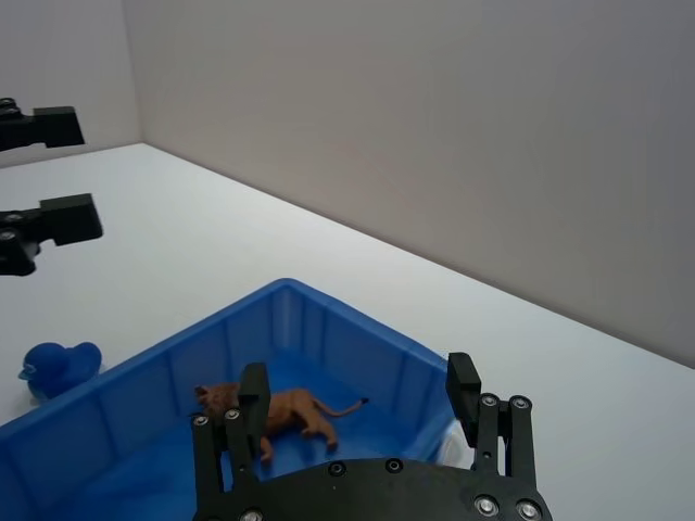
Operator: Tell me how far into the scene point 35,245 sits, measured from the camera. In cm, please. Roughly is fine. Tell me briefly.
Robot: Point 35,245 is at a depth of 16 cm.
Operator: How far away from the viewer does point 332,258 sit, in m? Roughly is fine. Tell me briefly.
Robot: Measured from the camera, point 332,258 is 0.54 m away.
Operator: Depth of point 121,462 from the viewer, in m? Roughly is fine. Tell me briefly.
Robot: The estimated depth of point 121,462 from the camera is 0.28 m.
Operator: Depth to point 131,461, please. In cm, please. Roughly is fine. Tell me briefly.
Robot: The distance between the lens and point 131,461 is 28 cm.
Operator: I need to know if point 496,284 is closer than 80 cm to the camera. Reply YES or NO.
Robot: YES
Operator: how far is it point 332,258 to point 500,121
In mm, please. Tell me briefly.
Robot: Measured point to point, point 332,258 and point 500,121 are 247 mm apart.
